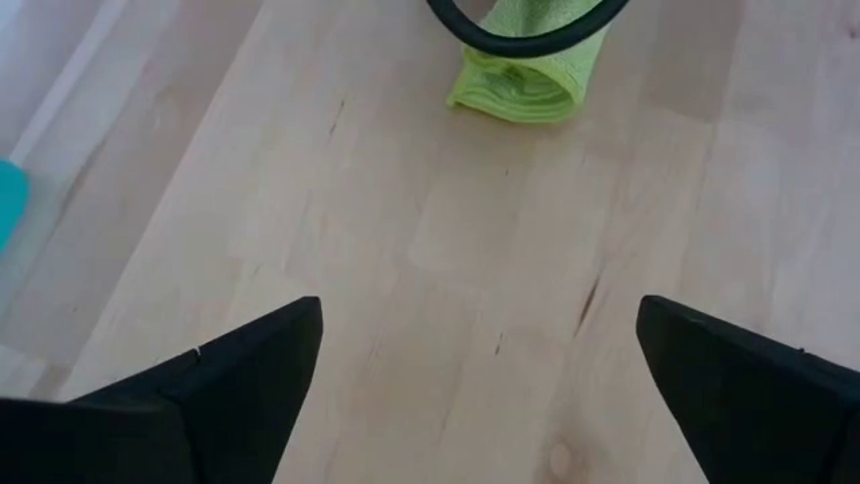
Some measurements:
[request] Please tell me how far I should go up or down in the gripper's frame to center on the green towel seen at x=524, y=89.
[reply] up: 5.5 cm
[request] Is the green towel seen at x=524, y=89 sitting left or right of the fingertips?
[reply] right
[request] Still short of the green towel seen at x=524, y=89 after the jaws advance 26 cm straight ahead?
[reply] no
